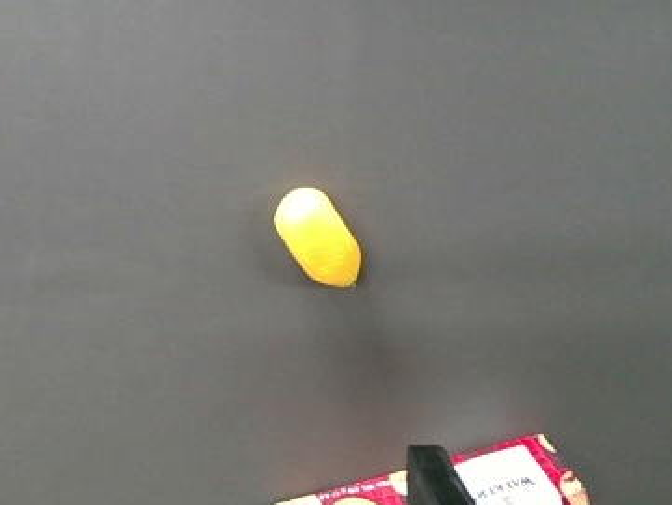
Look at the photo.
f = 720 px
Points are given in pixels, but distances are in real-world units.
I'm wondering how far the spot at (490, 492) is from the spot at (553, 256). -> Approximately 205 millimetres.
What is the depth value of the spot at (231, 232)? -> 577 millimetres from the camera.
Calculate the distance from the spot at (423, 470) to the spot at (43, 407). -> It's about 532 millimetres.
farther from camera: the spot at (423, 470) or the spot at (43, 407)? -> It would be the spot at (43, 407).
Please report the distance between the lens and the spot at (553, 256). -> Looks like 617 millimetres.
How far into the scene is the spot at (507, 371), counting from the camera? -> That's 634 millimetres.
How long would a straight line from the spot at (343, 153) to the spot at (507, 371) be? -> My estimate is 231 millimetres.
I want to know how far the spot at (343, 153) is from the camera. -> Roughly 575 millimetres from the viewpoint.
